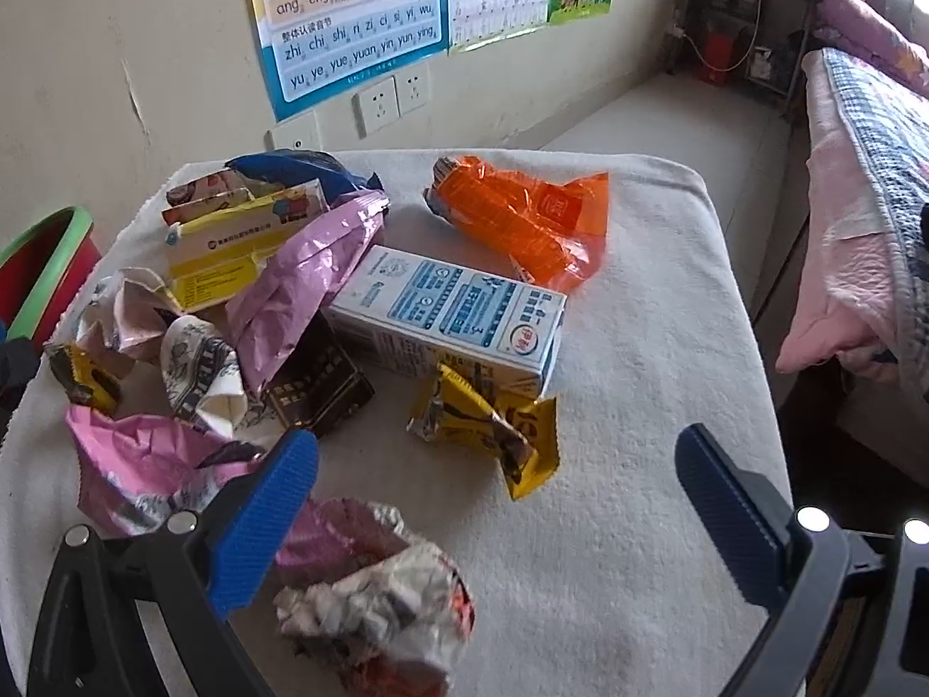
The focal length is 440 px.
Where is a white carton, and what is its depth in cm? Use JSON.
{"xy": [414, 312], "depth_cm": 20.8}
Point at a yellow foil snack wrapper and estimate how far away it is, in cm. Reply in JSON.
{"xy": [513, 431], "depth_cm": 17.3}
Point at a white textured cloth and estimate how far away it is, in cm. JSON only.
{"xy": [615, 623], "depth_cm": 14.6}
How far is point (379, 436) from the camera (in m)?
0.206
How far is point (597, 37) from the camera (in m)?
1.218
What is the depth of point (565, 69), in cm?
116.9
